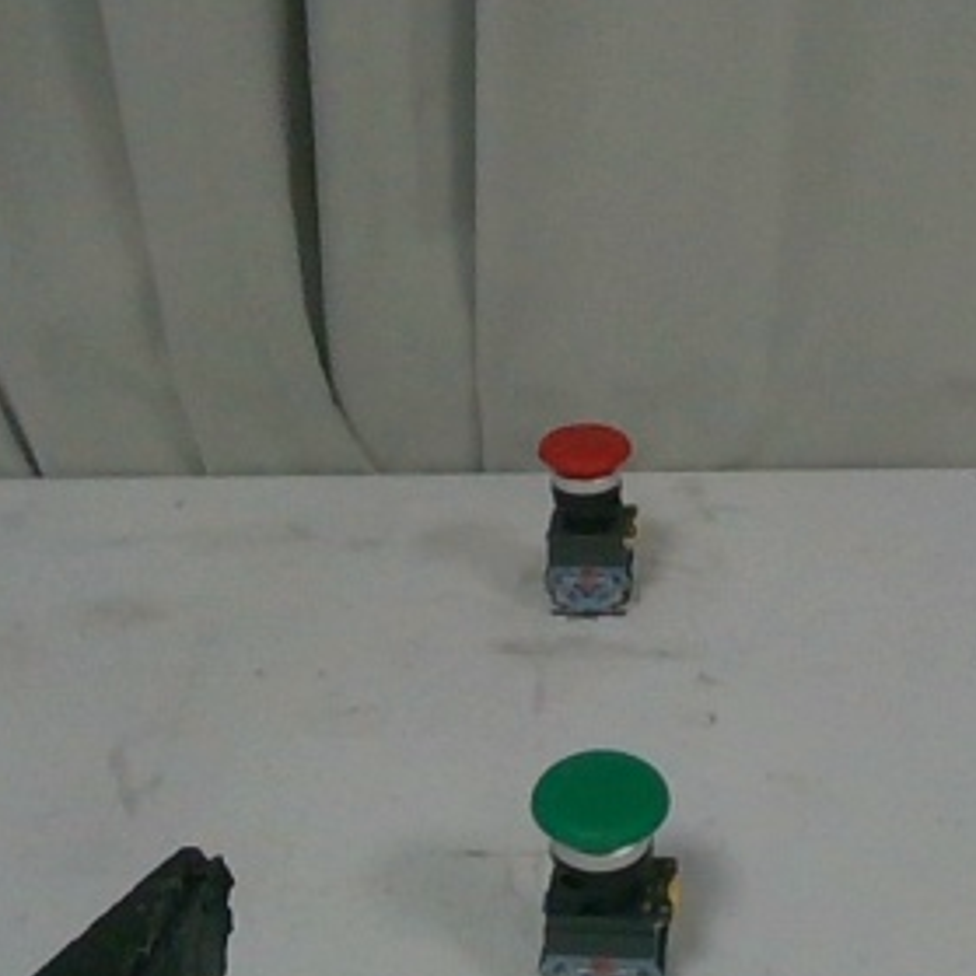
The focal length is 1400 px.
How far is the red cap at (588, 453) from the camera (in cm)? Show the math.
Real span ≈ 3.7 cm
Edge pixels: (540, 453), (631, 453)
Span in the image = 631 − 540 = 91 px
Depth = focal length × real span ÷ span in the image = 1400 × 3.7 ÷ 91 = 56.9 cm
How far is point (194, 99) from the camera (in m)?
0.571
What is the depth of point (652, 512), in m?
0.671
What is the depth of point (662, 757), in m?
0.515
